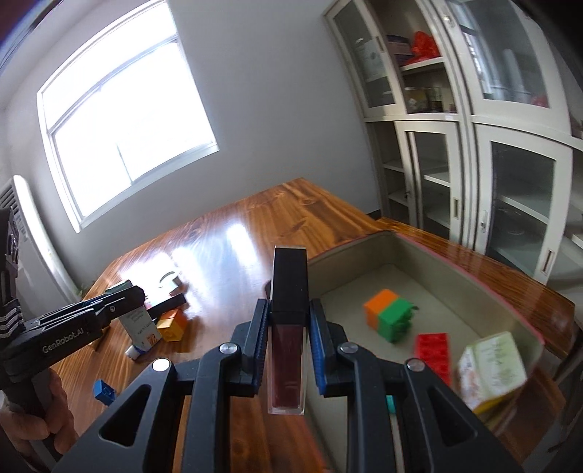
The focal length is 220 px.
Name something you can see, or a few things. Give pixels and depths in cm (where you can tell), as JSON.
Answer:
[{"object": "lip-gloss tube", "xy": [288, 349], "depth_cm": 10.1}, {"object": "red brick", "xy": [434, 351], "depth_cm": 14.6}, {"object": "blue brick", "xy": [104, 391]}, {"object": "orange-green block", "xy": [390, 313], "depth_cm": 19.0}, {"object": "pale carton", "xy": [492, 371]}, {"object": "pink-walled box", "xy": [439, 261], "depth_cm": 19.6}]

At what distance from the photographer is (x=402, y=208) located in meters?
1.470

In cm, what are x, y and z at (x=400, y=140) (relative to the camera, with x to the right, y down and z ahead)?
(63.1, -60.4, 102.2)

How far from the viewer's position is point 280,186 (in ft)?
2.809

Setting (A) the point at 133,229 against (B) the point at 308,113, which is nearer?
(B) the point at 308,113

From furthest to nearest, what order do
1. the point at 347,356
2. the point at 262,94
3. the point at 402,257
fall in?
the point at 262,94 → the point at 402,257 → the point at 347,356

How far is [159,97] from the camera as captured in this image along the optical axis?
105.3 cm

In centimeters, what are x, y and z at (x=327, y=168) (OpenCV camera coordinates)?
(26.8, -53.9, 141.1)

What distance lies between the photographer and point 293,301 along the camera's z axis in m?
0.112

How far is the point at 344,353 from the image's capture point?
0.240 feet

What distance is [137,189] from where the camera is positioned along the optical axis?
1.242 metres

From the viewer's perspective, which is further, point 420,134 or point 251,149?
point 251,149

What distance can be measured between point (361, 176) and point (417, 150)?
1.742 ft

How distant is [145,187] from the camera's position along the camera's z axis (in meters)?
1.235

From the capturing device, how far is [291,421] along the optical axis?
0.159 metres

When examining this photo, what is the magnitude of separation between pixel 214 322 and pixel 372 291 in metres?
0.227

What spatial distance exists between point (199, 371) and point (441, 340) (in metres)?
0.191

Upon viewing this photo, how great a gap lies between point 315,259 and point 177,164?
4.466 feet
